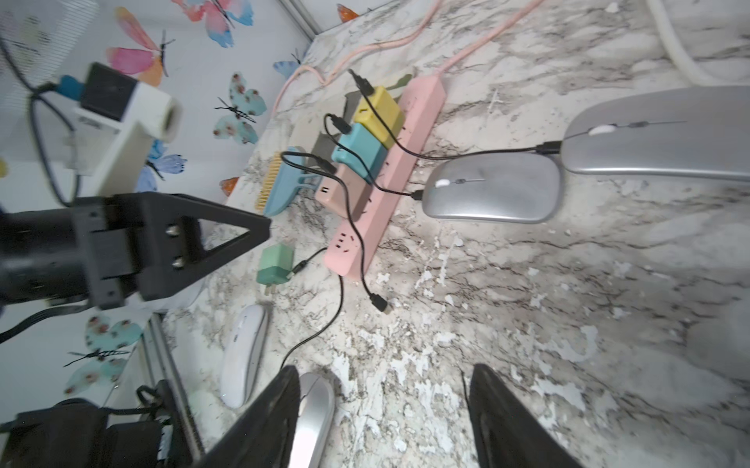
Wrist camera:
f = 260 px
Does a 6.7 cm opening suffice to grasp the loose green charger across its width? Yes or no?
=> Yes
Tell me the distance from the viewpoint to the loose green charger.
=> 33.8 cm
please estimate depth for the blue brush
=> 44.1 cm
